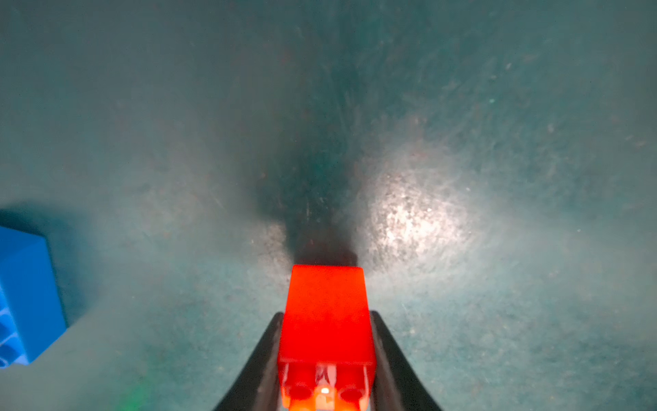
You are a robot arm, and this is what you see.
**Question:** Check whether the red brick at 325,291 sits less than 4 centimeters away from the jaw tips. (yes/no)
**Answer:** yes

